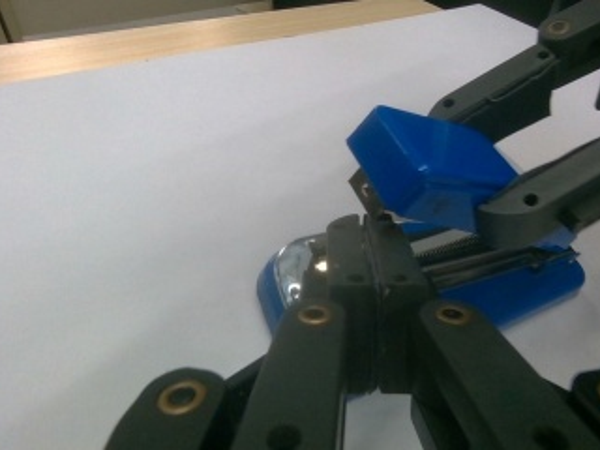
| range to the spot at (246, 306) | 151 millimeters |
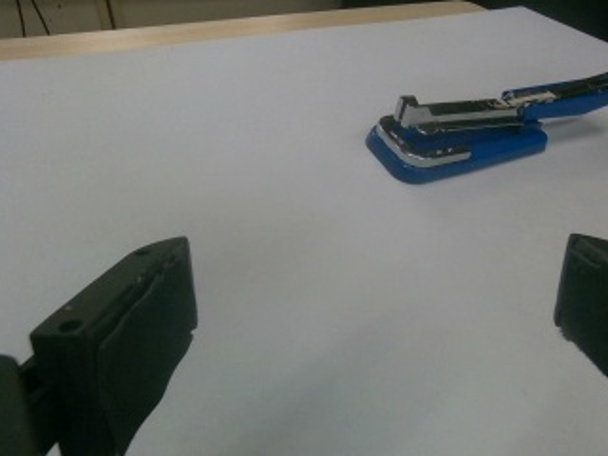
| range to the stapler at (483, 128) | 273 millimeters |
